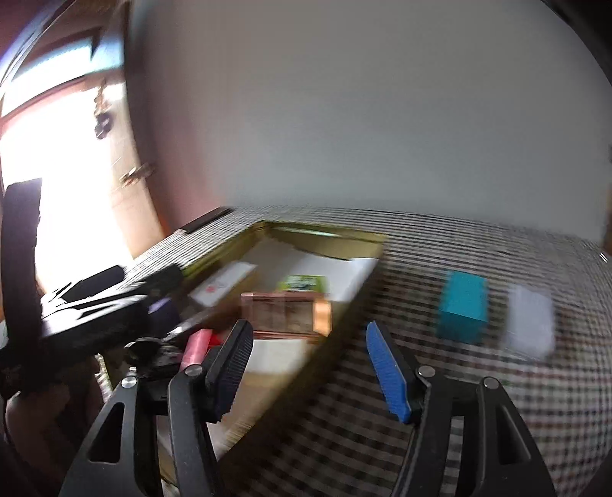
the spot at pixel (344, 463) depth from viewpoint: 10cm.
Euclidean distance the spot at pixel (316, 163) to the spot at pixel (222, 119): 32cm.
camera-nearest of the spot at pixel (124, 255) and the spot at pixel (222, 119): The spot at pixel (222, 119).
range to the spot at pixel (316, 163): 48cm.
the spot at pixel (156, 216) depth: 78cm.
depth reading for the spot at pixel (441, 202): 38cm.
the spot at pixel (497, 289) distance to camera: 20cm.
